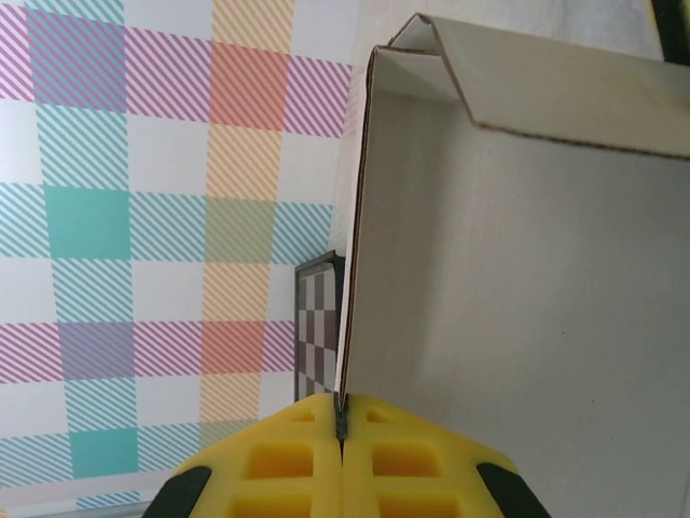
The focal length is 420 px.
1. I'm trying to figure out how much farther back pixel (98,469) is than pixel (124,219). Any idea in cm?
12 centimeters
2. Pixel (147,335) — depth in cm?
57 centimeters
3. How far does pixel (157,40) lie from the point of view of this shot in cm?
45 centimeters
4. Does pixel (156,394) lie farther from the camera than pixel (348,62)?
Yes
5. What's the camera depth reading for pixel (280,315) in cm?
61 centimeters
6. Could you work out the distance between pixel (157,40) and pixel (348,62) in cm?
21 centimeters
